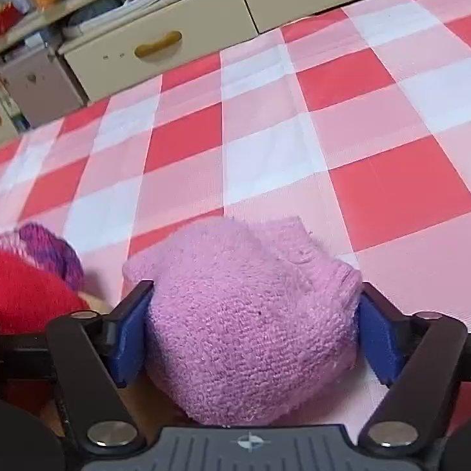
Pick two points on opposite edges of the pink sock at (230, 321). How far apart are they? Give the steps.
Real size ≈ 5.4 cm
Edges: (149, 343), (361, 288)
Size in pixels = √((361 − 149)² + (343 − 288)²) = 219 px
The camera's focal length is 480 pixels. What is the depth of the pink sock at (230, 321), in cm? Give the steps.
Distance from the camera = focal length × real size ÷ size in pixels = 480 × 5.4 ÷ 219 = 11.8 cm
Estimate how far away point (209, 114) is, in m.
0.30
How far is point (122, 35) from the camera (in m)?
1.17
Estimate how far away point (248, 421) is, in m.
0.11
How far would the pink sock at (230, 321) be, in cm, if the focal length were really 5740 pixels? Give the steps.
Distance from the camera = focal length × real size ÷ size in pixels = 5740 × 5.4 ÷ 219 = 141.5 cm
